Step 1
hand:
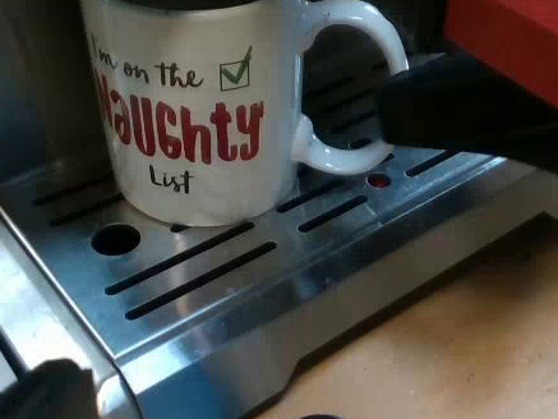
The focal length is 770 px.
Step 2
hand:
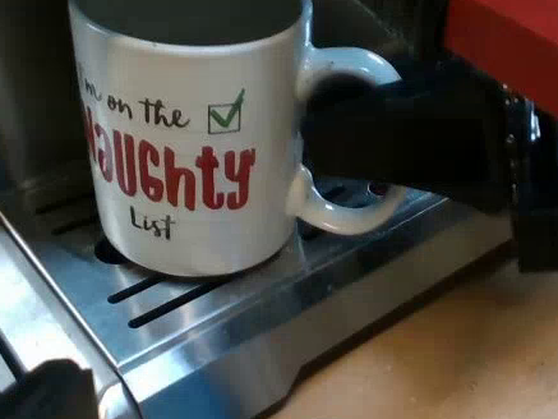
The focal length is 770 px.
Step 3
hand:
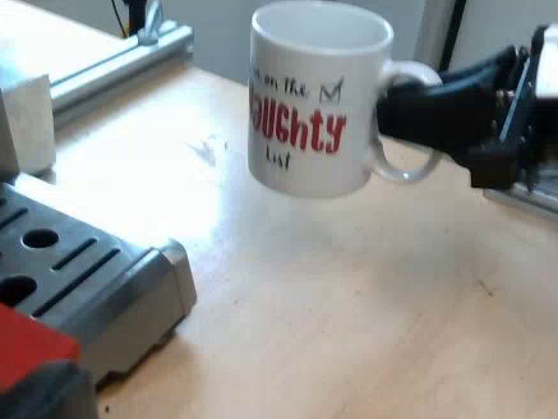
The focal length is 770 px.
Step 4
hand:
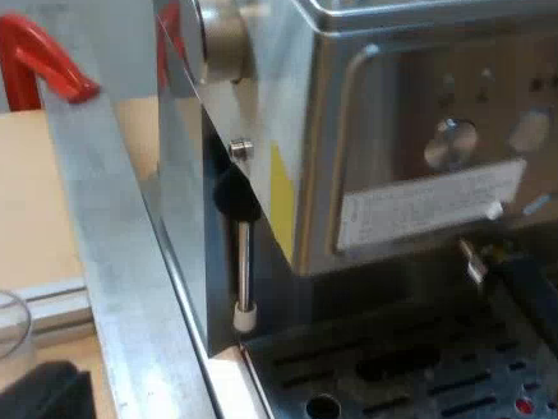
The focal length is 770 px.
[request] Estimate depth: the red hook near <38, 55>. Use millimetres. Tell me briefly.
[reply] Looks like 653 millimetres.
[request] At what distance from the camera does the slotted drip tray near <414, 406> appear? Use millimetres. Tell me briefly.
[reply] The depth is 430 millimetres.
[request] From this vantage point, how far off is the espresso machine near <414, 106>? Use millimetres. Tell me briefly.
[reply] 229 millimetres from the camera.
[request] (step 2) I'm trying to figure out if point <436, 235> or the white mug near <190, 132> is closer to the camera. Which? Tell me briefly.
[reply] The white mug near <190, 132>.
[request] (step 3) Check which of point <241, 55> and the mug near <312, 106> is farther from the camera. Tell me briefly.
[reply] I'd go with point <241, 55>.
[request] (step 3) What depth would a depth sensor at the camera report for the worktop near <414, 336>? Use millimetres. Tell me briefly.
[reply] Depth: 490 millimetres.
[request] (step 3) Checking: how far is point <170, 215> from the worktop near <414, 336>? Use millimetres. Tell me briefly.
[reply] 199 millimetres or so.
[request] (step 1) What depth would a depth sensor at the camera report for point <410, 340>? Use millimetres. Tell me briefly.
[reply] I'd estimate 345 millimetres.
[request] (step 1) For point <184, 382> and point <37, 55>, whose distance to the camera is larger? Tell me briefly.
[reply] It would be point <37, 55>.
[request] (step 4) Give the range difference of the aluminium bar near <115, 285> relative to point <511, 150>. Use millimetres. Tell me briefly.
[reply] Roughly 242 millimetres farther from the camera.
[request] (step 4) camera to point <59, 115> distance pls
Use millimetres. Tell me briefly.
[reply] 634 millimetres, roughly.
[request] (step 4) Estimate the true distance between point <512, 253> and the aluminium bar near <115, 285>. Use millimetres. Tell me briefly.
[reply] Estimated: 272 millimetres.
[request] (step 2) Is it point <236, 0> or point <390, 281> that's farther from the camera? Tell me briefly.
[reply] Point <390, 281> is the farther one.
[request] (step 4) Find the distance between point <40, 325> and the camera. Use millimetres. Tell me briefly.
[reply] The depth is 509 millimetres.
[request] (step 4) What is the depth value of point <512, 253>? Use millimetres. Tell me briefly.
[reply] 319 millimetres from the camera.
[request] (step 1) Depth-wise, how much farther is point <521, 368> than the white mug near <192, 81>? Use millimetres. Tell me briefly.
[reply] It's 58 millimetres farther away.
